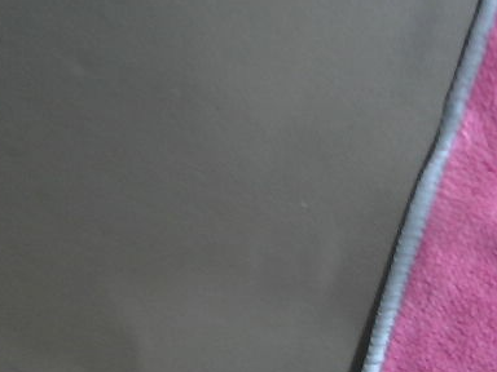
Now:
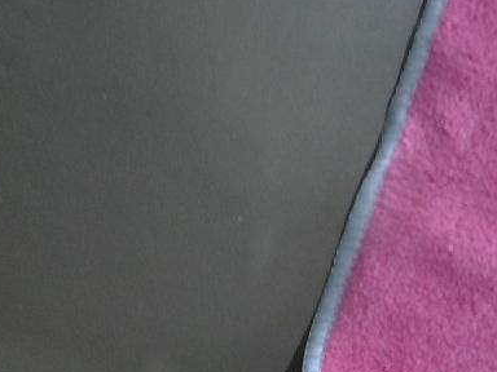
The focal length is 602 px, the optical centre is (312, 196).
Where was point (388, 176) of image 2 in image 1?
[448, 167]
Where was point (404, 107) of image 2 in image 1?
[462, 101]
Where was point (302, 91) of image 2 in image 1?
[365, 88]
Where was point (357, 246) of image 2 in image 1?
[420, 234]
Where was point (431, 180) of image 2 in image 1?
[490, 169]
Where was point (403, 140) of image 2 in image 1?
[461, 132]
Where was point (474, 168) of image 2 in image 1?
out of view
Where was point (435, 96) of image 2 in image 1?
[492, 89]
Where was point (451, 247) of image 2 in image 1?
out of view
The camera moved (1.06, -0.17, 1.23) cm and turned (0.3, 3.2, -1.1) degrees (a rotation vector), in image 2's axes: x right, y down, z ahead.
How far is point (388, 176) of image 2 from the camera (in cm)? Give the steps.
Same point in image 1: (448, 167)
Lens distortion: small
With the camera's turn undone = (448, 167) rotated by (-0.3, -3.2, 1.1) degrees = (414, 173)
Parallax in x = 414 − 388 = 26 px
Pixels from centre = 414 − 312 = 102 px
Depth = (focal length × move right − pixels from centre × move ahead) ÷ parallax = (602 × 1.06 − 102 × 1.23) ÷ 26 = (638.12 − 125.46) ÷ 26 = 512.66 ÷ 26 = 19.7 cm
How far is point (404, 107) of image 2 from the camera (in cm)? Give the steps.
Same point in image 1: (462, 101)
Lens distortion: small
With the camera's turn undone = (462, 101) rotated by (-0.3, -3.2, 1.1) degrees = (428, 108)
Parallax in x = 428 − 404 = 24 px
Pixels from centre = 428 − 312 = 116 px
Depth = (focal length × move right − pixels from centre × move ahead) ÷ parallax = (602 × 1.06 − 116 × 1.23) ÷ 24 = (638.12 − 142.68) ÷ 24 = 495.44 ÷ 24 = 20.6 cm
